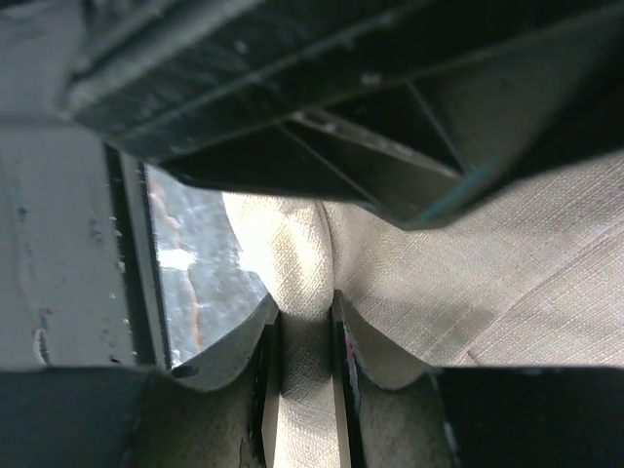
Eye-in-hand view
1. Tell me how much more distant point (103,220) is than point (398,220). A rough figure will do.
11 cm
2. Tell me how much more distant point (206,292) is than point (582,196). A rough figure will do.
6 cm
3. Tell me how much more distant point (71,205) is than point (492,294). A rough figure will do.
6 cm
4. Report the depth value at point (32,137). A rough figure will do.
19 cm
